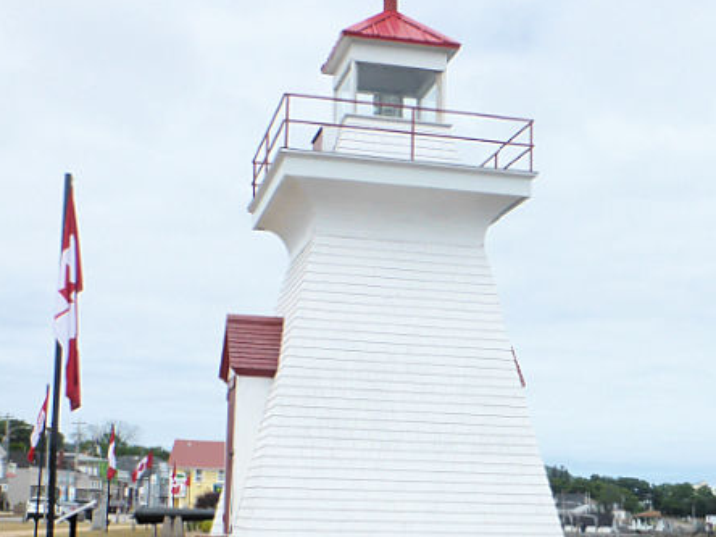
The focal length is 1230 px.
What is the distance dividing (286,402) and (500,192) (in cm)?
439

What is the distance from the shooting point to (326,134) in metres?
19.1

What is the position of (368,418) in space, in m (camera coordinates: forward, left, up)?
(17.42, -0.15, -2.13)

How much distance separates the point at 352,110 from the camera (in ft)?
64.0

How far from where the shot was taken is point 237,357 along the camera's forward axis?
19.4 metres

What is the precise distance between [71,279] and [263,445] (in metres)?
3.90

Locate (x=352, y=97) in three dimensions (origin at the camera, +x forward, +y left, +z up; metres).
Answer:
(20.03, 0.07, 2.73)

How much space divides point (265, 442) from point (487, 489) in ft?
10.6

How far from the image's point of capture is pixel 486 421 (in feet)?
58.2

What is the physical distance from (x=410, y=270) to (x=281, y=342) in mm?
2463

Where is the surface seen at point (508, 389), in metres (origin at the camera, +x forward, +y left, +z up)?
(18.01, -2.23, -1.79)

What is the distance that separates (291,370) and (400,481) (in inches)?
87.2

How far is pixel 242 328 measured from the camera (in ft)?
65.4

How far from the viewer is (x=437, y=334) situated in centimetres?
1810

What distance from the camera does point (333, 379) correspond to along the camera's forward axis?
17555 millimetres

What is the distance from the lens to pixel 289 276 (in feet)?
66.4

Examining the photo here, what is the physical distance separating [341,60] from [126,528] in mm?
39690

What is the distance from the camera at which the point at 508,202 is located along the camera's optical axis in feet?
60.6
